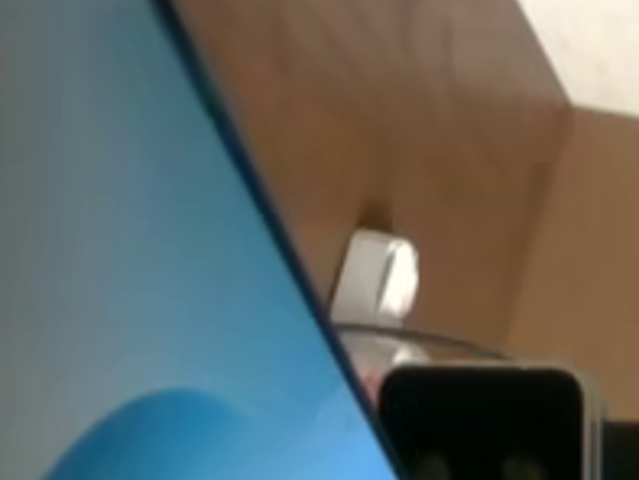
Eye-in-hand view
**Question:** So how far is point column 407, row 102 from point column 361, row 8?
A) 2.2 inches
B) 0.7 inches
C) 3.9 inches
D) 1.2 inches
**Answer:** C

**Question:** Of the two, point column 494, row 300 and point column 407, row 102, which is closest to the camera?
A) point column 494, row 300
B) point column 407, row 102
**Answer:** B

**Question:** How far away from the viewer does point column 439, row 290 sit?
A) 30.7 inches
B) 14.7 inches
C) 64.2 inches
**Answer:** A

**Question:** How far is point column 244, row 17 from where the picture was taken?
A) 17.8 inches
B) 9.0 inches
C) 12.7 inches
**Answer:** A

**Question:** Which would the camera see as farther away: point column 361, row 8 or point column 471, row 235?
A) point column 471, row 235
B) point column 361, row 8
**Answer:** A

